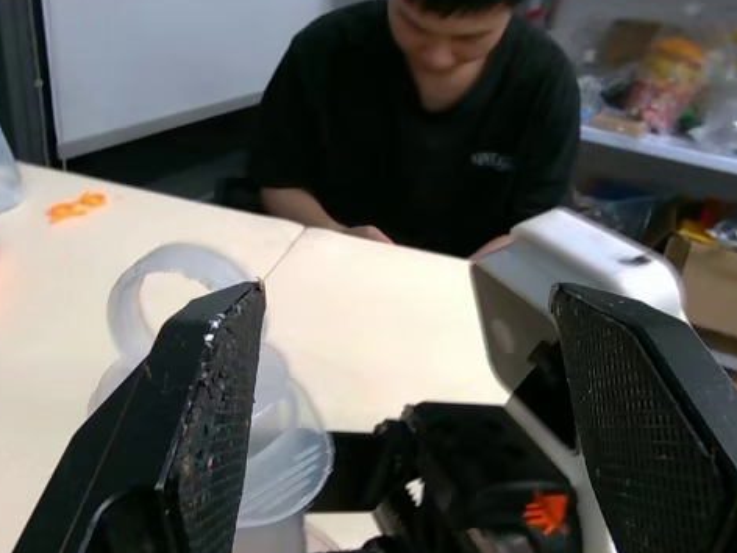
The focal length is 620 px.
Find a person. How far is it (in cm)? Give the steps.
Pixel: (462, 83)
Endpoints: (277, 67), (570, 67)
Size in the image = 570 - 277 = 293 px
Physical size: about 43.0 cm
Distance = focal length * physical size / size in the image = 620 * 43.0 / 293 = 91.0 cm
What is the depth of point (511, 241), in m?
0.160
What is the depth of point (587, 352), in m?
0.093
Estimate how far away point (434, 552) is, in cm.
15.6
